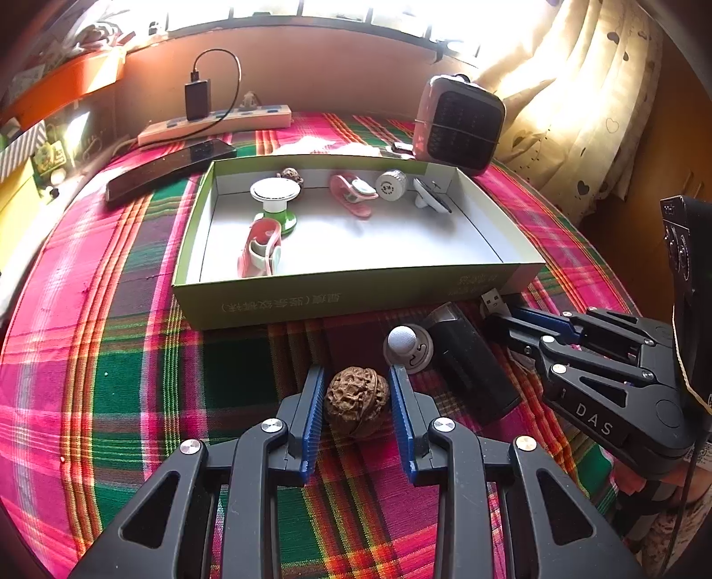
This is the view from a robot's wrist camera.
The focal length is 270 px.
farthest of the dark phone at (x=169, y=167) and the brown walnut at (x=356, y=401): the dark phone
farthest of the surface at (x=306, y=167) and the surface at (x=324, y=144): the surface at (x=324, y=144)
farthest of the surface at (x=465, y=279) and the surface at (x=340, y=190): the surface at (x=340, y=190)
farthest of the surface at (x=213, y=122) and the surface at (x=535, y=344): the surface at (x=213, y=122)
